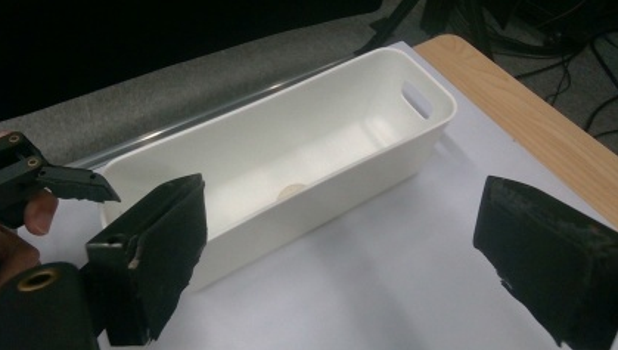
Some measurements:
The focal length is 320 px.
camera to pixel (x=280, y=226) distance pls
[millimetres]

Roughly 256 millimetres.

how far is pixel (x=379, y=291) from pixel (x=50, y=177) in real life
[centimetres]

Best guess: 25 centimetres.

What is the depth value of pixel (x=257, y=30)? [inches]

That's 49 inches.

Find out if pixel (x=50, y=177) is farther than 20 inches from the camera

no

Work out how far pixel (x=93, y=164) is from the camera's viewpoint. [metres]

Maybe 1.20 metres.

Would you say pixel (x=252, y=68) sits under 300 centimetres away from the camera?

yes

